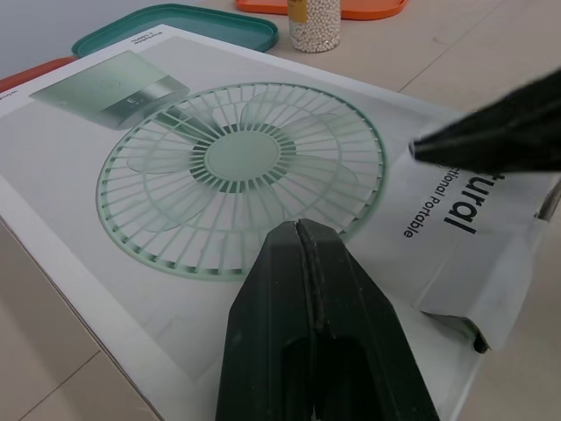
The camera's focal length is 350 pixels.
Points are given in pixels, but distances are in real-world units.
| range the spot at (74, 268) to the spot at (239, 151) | 7.3 cm |
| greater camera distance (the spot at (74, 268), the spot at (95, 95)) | the spot at (95, 95) |
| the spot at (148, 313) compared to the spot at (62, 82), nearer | the spot at (148, 313) |
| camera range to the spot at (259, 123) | 15.4 cm |
